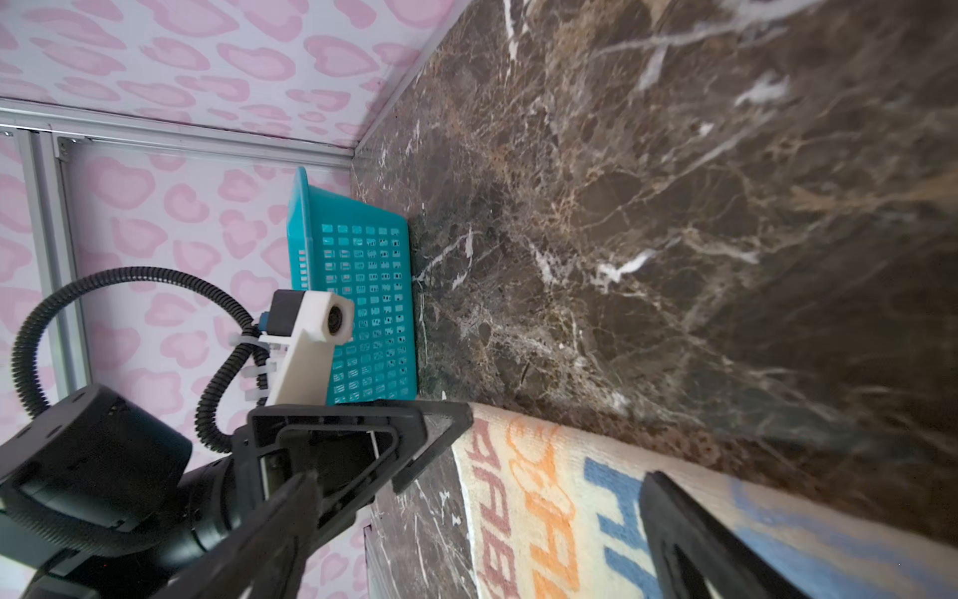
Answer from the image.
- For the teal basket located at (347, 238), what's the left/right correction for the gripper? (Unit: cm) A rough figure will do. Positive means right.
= -12
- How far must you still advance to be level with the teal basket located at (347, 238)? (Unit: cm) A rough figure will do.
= 24
